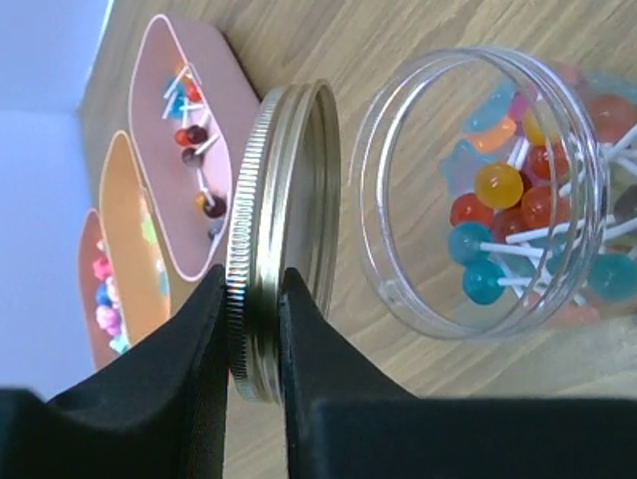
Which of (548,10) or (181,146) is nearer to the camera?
(548,10)

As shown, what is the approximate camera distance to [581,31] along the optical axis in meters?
0.21

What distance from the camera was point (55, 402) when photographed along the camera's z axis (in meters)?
0.07

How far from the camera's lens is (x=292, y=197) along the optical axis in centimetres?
13.3

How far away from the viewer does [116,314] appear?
0.56 meters

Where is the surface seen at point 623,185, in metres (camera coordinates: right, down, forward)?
(0.080, -0.015, 0.169)

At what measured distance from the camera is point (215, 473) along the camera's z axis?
105mm

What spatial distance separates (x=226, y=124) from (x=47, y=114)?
58.4 cm

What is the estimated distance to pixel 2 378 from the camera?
632 mm

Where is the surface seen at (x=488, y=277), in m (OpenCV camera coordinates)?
(0.053, 0.012, 0.202)

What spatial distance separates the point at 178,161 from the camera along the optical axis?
17.69 inches

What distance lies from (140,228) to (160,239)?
0.13 metres

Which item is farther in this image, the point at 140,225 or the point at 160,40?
the point at 140,225

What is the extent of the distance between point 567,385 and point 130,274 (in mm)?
375

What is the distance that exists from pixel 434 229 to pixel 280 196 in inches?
5.70

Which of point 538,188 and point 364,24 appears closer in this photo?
point 538,188

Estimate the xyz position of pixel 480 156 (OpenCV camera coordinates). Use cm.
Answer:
(5.4, -2.8, 21.0)

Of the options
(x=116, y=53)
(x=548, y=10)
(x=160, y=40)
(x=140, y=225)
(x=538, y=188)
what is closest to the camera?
(x=538, y=188)

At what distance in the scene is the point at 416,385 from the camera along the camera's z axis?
0.910 feet

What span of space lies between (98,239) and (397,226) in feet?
1.31

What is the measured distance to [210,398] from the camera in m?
0.10

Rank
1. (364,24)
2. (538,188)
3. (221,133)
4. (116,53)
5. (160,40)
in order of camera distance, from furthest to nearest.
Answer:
(116,53) > (160,40) > (221,133) > (364,24) > (538,188)

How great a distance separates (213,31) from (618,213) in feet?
1.02
